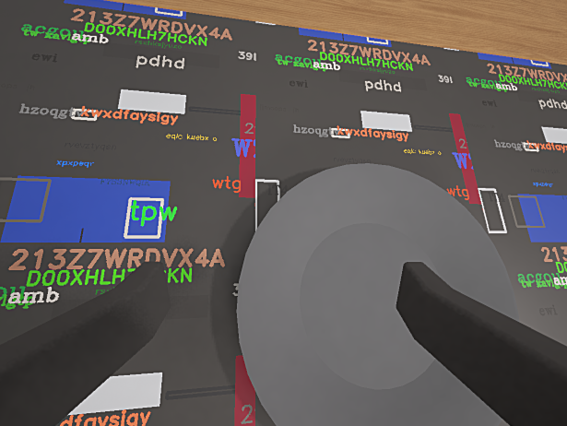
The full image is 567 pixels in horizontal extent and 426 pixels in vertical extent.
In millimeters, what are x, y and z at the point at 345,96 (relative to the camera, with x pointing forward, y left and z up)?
(261, -60, 114)

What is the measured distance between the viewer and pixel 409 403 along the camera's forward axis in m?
0.188

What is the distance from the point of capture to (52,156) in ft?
0.658

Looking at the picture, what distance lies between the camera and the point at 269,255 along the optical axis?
191 millimetres

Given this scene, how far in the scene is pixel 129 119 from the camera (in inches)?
8.59

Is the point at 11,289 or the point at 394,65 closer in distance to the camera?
the point at 11,289

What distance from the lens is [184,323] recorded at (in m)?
0.185

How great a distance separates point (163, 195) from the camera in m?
0.206

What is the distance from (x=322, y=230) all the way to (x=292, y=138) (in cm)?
8.7

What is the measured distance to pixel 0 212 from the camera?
18.5 centimetres

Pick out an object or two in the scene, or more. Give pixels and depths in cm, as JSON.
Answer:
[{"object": "plate", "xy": [345, 299], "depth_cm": 20.4}]

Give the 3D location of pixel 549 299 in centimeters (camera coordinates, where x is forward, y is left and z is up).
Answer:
(23.8, -23.6, -7.6)

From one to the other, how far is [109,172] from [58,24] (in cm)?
14.7

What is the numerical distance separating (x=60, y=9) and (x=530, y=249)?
47.4 cm

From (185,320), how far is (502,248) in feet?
0.905

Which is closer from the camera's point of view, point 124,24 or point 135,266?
point 135,266

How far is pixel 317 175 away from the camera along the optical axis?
20.8 cm

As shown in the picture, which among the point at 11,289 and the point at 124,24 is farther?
the point at 124,24
